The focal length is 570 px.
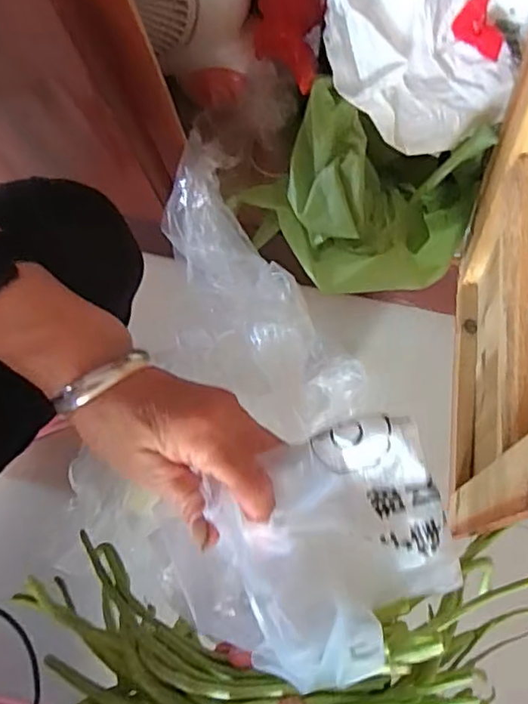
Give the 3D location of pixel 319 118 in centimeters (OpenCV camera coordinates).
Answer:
(4.5, -17.5, 44.9)

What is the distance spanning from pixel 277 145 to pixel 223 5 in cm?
12.8

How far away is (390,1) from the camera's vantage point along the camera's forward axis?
1.390 feet

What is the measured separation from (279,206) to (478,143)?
0.203m

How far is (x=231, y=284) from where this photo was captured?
55.0cm

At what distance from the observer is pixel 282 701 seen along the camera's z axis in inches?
10.59

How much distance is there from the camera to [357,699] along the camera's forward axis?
274 mm

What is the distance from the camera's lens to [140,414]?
0.287m

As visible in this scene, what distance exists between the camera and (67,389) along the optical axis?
30.4 cm

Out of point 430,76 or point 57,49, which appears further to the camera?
point 57,49

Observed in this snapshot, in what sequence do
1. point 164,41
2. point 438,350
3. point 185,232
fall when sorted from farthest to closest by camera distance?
1. point 438,350
2. point 164,41
3. point 185,232

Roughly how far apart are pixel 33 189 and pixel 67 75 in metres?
0.236

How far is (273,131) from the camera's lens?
0.616 m

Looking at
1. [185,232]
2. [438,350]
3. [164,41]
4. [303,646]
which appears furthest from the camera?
[438,350]

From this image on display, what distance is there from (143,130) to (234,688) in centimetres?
47.8

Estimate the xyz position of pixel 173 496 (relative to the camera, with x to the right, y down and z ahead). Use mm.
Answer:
(-44, 73, 286)

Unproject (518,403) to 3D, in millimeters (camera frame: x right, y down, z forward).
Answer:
(152, 31, 321)

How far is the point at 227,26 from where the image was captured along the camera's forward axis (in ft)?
1.893

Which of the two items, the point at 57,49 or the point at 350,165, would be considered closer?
the point at 350,165

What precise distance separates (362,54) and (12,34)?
0.309 m

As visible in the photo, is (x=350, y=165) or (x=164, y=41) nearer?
(x=350, y=165)

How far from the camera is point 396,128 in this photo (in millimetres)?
441
